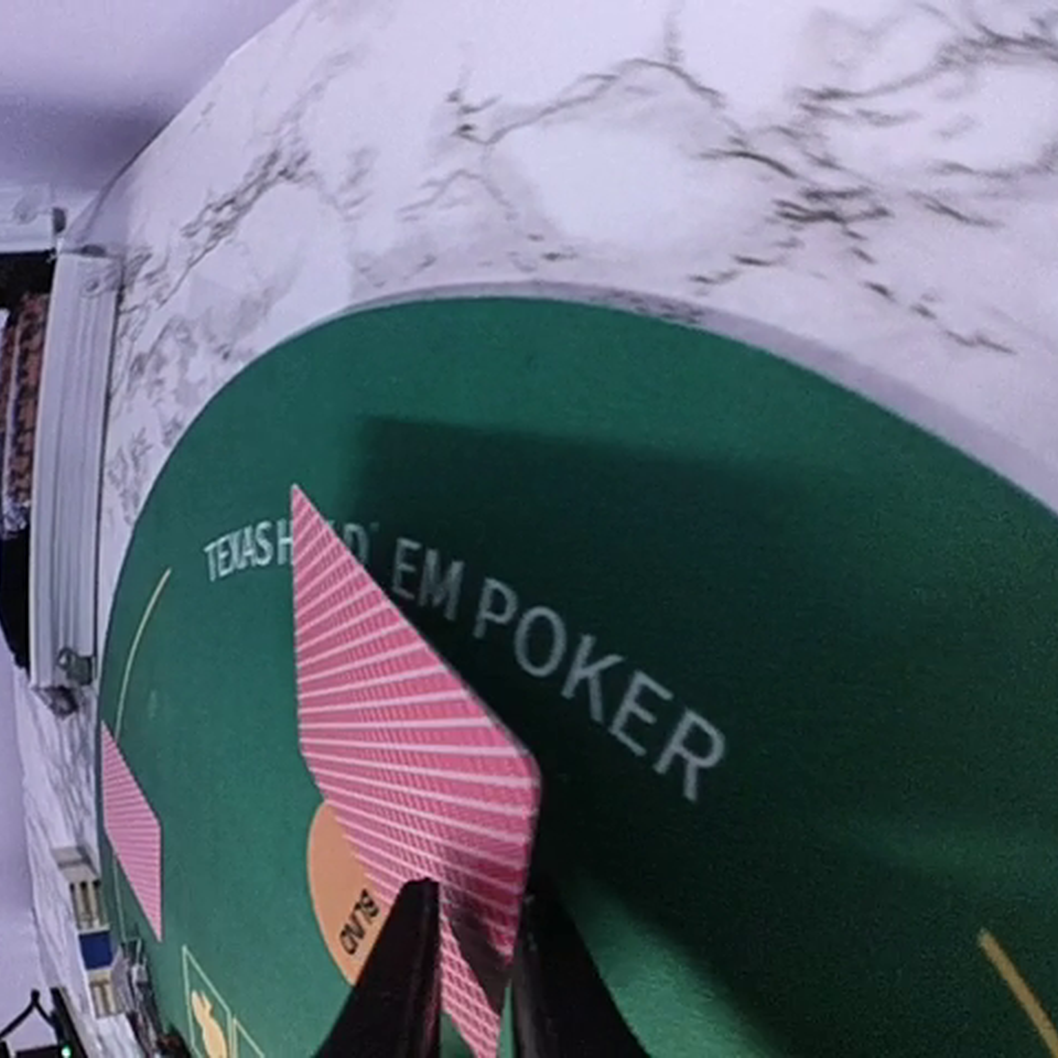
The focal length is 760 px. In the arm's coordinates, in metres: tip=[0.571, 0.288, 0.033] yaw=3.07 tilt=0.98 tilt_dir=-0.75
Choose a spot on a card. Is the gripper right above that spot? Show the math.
Card: pixel (430, 787)
Where the gripper would land: (477, 908)
Gap right in the picture ~ -0.010 m
Gap up in the picture ~ 0.015 m
Picture right, in the arm's axes = (cos(yaw), sin(yaw)) = (cos(3.07), sin(3.07)) = (-0.997, 0.072)
Picture up, in the arm's axes = (-sin(yaw), cos(yaw)) = (-0.072, -0.997)
Move = gap right * picture right + gap up * picture up = -0.010 * (-0.997, 0.072) + 0.015 * (-0.072, -0.997) = (0.009, -0.016) m
Target = tip + move = (0.571, 0.288) + (0.009, -0.016) = (0.580, 0.272) m
Length of the move = sqrt(0.009**2 + (-0.016)**2) = 0.018 m
Lined up (within 0.02 m)? 0.018 < 0.02, so yes
